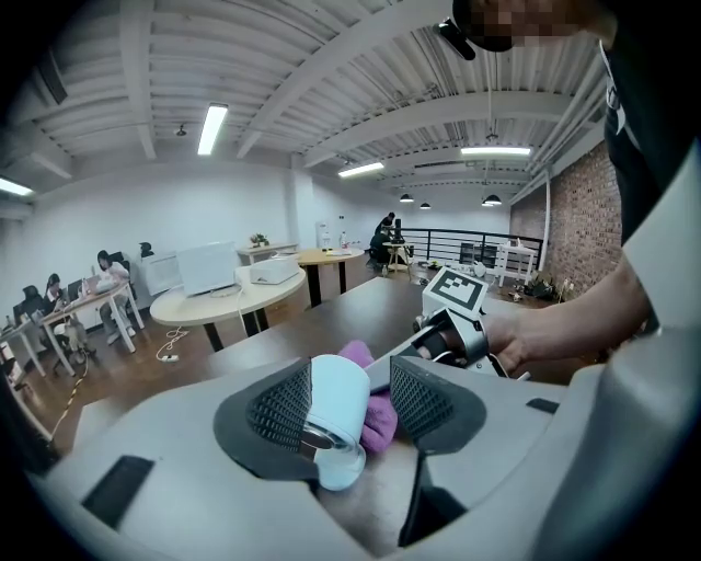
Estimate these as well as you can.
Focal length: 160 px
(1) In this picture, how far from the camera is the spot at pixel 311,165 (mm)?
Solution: about 3393 millimeters
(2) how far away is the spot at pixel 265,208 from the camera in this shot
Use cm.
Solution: about 322.9 centimeters
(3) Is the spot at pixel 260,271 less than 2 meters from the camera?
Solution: yep
